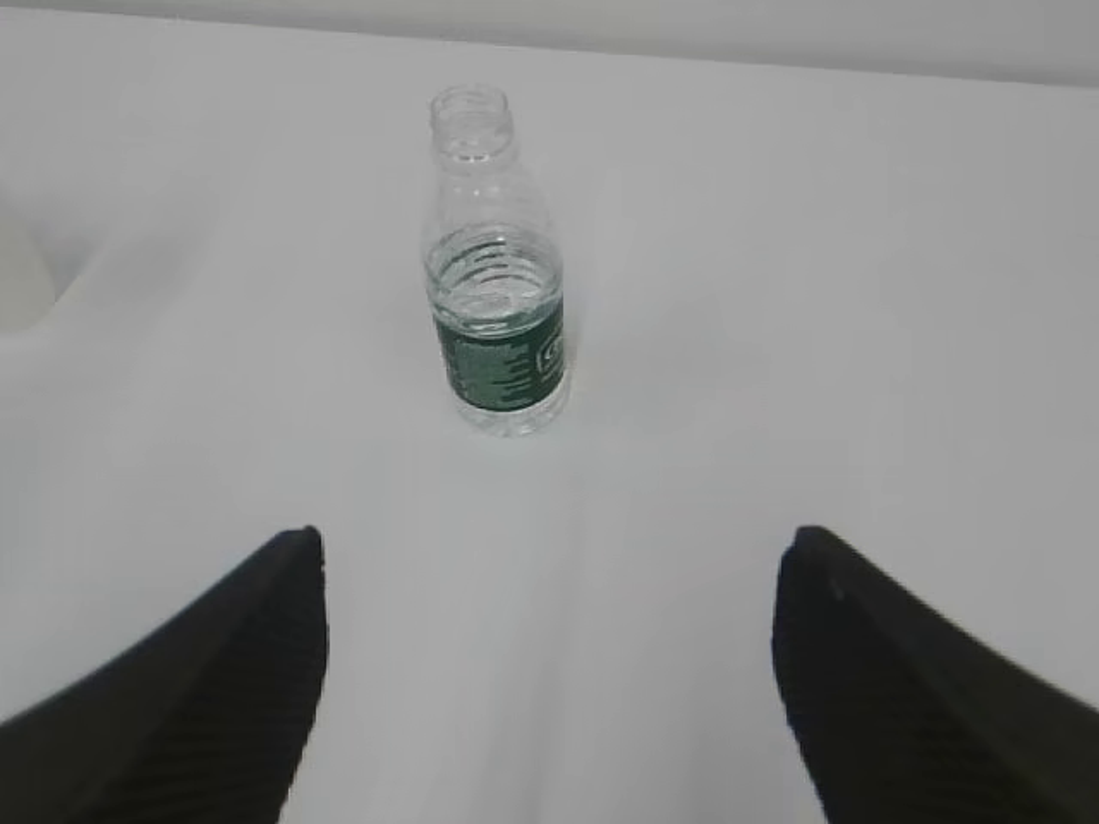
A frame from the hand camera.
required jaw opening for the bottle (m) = 0.058
